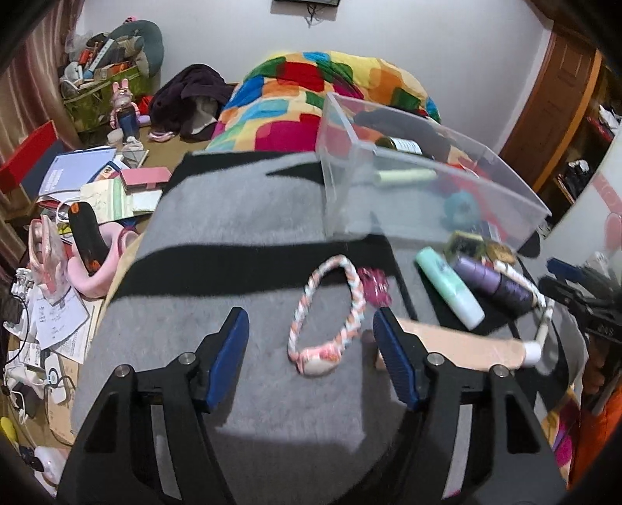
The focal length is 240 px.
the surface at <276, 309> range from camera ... 13.2 centimeters.
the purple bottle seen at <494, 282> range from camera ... 14.8 centimeters.
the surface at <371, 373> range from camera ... 11.4 centimeters.
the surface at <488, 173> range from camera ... 26.7 centimeters.
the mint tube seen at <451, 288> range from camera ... 14.7 centimeters.
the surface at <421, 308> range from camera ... 14.8 centimeters.
